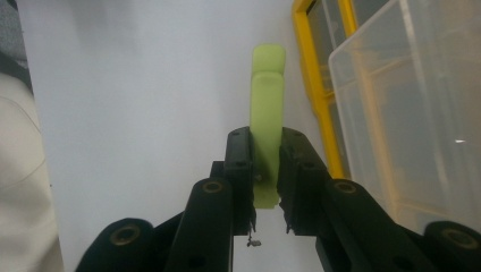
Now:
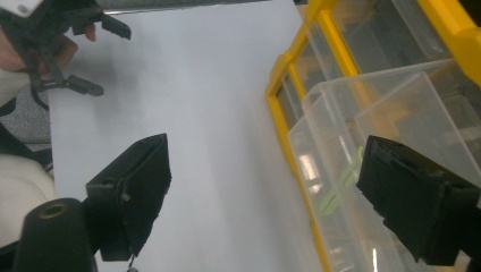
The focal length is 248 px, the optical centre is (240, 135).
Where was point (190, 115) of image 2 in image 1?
[194, 31]
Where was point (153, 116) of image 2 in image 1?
[149, 30]
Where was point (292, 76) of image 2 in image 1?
out of view
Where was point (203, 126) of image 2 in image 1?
[211, 47]
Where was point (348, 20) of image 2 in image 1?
out of view
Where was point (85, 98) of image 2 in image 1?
[62, 0]
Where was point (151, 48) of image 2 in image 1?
out of view
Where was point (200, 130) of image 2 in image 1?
[206, 53]
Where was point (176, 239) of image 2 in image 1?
[175, 177]
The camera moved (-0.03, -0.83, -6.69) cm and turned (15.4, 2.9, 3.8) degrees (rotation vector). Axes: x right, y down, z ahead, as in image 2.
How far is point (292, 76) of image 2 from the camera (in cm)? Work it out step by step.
In image 1: out of view, so can't triangulate
Depth ≈ 34.8 cm
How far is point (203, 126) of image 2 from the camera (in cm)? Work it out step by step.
In image 1: (211, 47)
Lens distortion: small
Without the rotation = (211, 47) rotated by (-15.4, -2.9, -3.8) degrees = (197, 119)
Shift in y = 119 - 126 = -7 px, too small to triangulate
Depth ≈ 42.4 cm
